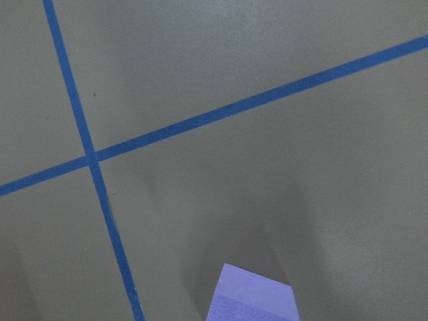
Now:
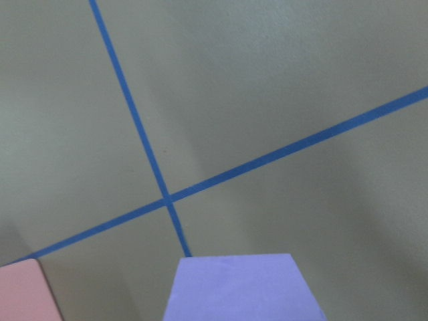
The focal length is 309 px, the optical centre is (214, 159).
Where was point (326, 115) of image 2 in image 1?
[299, 63]
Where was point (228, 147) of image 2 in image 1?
[177, 95]
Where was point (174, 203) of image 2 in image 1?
[100, 163]
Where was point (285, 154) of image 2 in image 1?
[247, 108]
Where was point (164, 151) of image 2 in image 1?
[94, 95]
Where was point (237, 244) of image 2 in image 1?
[177, 218]
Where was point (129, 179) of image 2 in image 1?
[42, 129]
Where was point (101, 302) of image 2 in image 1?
out of view
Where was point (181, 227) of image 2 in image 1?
[107, 194]
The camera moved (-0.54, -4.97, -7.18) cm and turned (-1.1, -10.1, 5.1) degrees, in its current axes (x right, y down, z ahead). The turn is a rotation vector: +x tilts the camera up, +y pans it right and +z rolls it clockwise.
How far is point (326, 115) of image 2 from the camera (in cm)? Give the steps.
Match in image 1: (299, 63)
Lens distortion: small
Without the rotation = (299, 63) rotated by (1.1, 10.1, -5.1) degrees = (352, 40)
Shift in y = 40 − 115 = -75 px
Pixels from centre = 40 − 159 = -119 px
Depth = (focal length × move down − pixels from centre × move ahead) / shift = (309 × (-4.97) − (-119) × (-7.18)) / (-75) = (-1535.73 − 854.42) / (-75) = -2390.15 / (-75) = 31.9 cm
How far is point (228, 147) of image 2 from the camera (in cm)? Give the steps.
Match in image 1: (177, 95)
Lens distortion: small
Without the rotation = (177, 95) rotated by (1.1, 10.1, -5.1) degrees = (226, 90)
Shift in y = 90 − 147 = -57 px
Pixels from centre = 90 − 159 = -69 px
Depth = (focal length × move down − pixels from centre × move ahead) / shift = (309 × (-4.97) − (-69) × (-7.18)) / (-57) = (-1535.73 − 495.42) / (-57) = -2031.15 / (-57) = 35.6 cm
